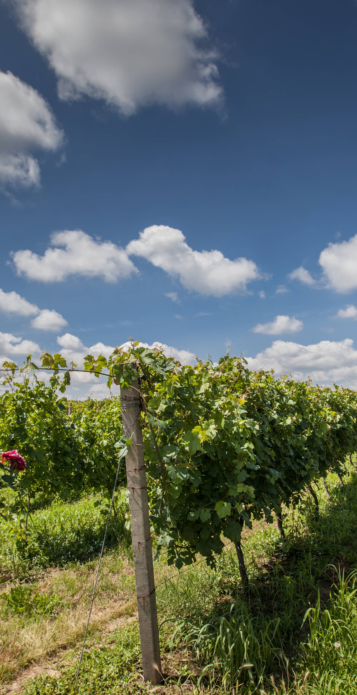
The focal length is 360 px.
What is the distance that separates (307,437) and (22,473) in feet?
14.2

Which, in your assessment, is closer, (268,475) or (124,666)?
(124,666)

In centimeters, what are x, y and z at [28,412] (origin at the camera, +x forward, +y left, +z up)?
(526, 221, -96)

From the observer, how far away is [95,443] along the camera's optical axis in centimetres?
643

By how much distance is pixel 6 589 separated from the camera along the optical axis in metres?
4.32

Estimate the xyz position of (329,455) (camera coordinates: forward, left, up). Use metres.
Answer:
(6.72, -2.84, -2.04)

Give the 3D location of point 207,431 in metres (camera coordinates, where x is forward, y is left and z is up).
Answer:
(2.40, -0.20, -0.57)

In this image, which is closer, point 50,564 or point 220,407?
point 220,407

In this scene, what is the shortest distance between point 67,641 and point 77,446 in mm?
3255

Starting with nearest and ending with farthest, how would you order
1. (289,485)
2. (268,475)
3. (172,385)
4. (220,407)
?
(172,385) < (220,407) < (268,475) < (289,485)

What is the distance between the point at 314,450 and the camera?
548cm

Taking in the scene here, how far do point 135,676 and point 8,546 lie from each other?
3665mm

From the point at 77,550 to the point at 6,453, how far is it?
2.24 m

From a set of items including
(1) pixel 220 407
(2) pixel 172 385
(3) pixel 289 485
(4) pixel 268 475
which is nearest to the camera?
(2) pixel 172 385

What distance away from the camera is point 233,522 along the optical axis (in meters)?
2.90

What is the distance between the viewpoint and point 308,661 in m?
2.51

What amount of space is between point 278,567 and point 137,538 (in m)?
2.39

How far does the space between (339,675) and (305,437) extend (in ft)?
8.72

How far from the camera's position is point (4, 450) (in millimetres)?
5320

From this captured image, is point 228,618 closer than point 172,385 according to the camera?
No

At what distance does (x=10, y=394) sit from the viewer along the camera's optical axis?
5.19 m

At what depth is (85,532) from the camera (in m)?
5.74

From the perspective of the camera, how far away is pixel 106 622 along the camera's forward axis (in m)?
3.32
